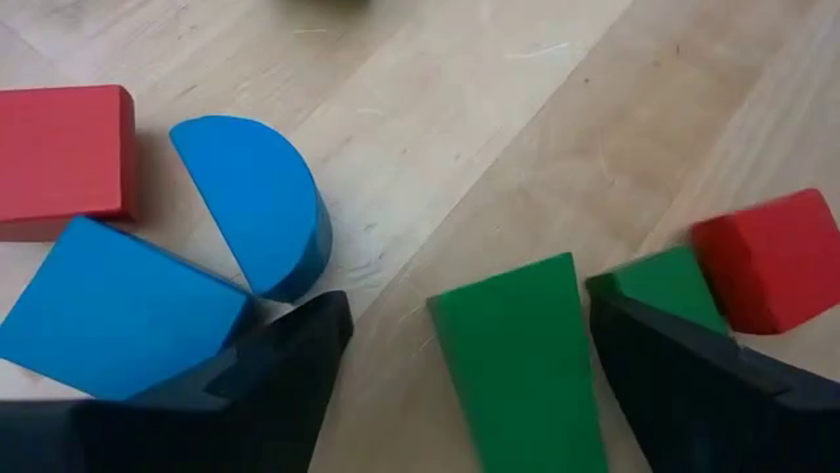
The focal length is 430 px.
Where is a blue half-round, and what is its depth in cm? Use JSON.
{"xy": [256, 197], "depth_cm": 8.0}
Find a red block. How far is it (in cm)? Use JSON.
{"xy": [773, 258], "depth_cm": 10.3}
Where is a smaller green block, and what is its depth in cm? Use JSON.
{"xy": [663, 284], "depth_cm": 10.3}
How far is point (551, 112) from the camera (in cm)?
12.4
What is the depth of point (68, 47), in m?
0.110
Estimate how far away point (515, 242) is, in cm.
11.6
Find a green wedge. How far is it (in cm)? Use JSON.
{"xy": [526, 361], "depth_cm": 8.8}
